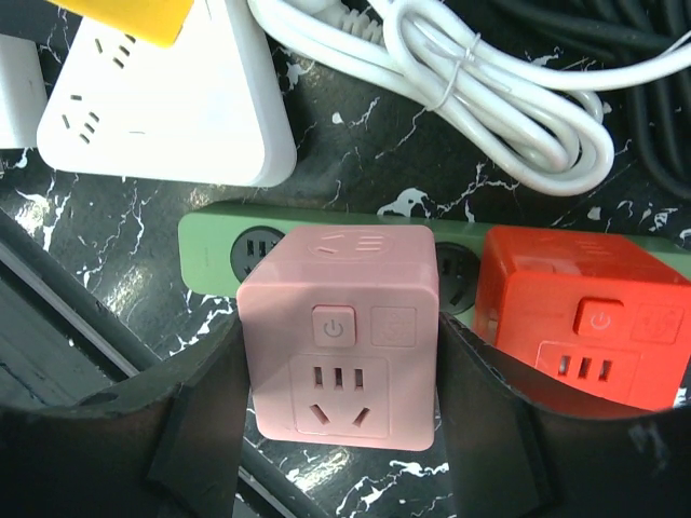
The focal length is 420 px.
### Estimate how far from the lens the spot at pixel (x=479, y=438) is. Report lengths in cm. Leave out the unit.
9.2

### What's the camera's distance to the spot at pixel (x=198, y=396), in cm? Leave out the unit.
8.8

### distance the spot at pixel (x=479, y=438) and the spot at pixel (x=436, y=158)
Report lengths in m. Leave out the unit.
0.151

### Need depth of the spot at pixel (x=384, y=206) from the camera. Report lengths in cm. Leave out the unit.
22.5

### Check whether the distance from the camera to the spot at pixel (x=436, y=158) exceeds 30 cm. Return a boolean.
False

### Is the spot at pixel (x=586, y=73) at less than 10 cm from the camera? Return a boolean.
False

